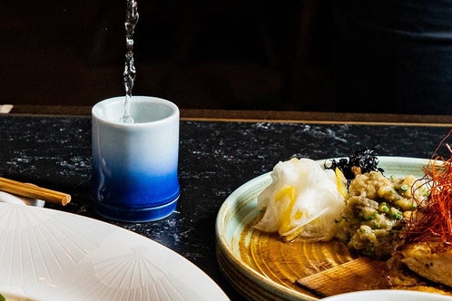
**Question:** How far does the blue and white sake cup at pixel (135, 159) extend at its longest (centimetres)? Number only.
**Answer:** 7.3

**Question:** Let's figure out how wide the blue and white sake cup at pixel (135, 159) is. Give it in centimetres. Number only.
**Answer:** 5.0

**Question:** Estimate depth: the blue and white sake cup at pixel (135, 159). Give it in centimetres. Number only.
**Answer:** 84.0

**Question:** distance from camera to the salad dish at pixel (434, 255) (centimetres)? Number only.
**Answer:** 75.4

